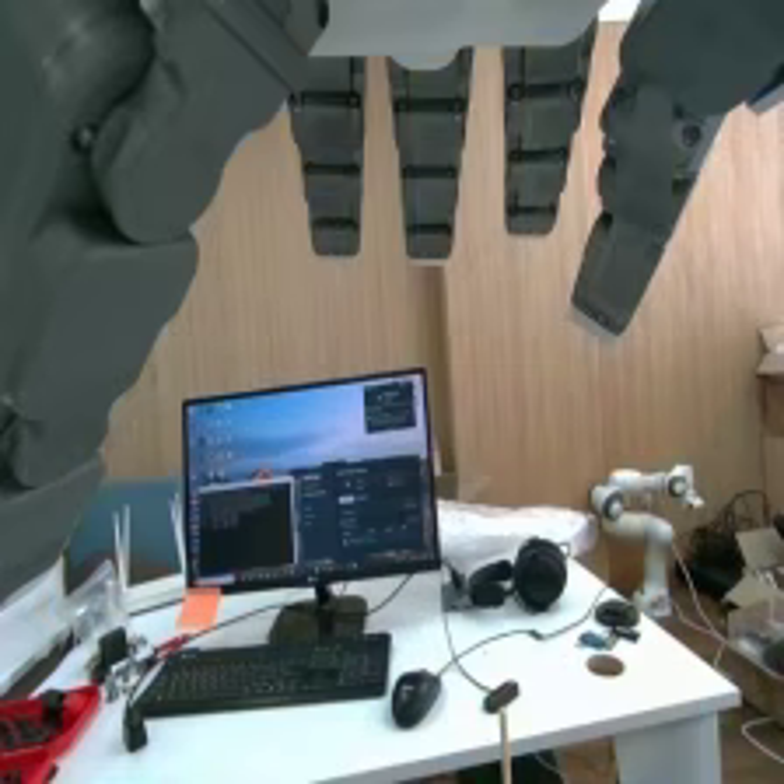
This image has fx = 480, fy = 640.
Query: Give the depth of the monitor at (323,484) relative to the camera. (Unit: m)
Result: It's 1.023 m away.
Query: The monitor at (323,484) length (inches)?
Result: I'd put the monitor at (323,484) at 20.8 in.
